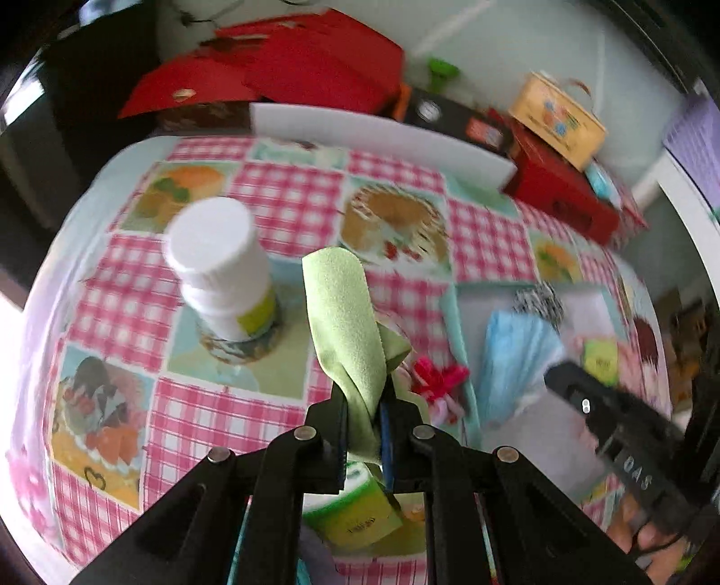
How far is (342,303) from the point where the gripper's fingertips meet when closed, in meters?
0.050

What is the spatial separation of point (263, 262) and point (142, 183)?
0.260 m

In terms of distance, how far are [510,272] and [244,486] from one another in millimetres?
316

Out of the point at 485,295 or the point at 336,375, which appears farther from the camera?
the point at 485,295

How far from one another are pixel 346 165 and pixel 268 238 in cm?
13.7

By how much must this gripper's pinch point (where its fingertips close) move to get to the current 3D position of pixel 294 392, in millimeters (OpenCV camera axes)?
(-47, 26, 63)

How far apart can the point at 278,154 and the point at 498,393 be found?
1.113ft

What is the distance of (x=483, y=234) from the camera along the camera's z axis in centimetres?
29.7

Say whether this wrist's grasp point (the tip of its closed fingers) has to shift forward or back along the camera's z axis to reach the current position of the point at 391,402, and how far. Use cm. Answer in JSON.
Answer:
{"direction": "back", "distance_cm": 3.4}

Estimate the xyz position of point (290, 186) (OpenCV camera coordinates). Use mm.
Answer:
(-73, -133, 270)

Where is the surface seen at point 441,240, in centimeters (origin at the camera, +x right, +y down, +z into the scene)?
(8.7, -7.3, 27.9)

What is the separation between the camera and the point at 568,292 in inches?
10.85

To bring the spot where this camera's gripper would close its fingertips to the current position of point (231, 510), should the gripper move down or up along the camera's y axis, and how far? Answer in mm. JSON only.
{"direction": "down", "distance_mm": 18}

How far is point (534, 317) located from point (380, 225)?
171mm

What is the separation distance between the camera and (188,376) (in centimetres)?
18.1

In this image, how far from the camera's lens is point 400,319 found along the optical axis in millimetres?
234

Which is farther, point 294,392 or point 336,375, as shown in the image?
point 294,392

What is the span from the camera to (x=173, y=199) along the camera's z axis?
0.777 feet

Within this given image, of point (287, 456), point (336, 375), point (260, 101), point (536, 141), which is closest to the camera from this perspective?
point (287, 456)

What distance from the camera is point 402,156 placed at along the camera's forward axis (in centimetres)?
35.9

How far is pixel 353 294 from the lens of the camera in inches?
3.84

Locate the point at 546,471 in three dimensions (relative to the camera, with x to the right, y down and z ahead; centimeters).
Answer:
(18.4, 15.8, 19.0)

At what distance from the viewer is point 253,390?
0.188m

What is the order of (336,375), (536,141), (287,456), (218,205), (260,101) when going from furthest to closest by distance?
(536,141) → (260,101) → (218,205) → (336,375) → (287,456)

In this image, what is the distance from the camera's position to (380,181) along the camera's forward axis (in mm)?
295

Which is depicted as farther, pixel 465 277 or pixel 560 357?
pixel 465 277

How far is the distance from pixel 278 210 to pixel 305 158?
9.0 centimetres
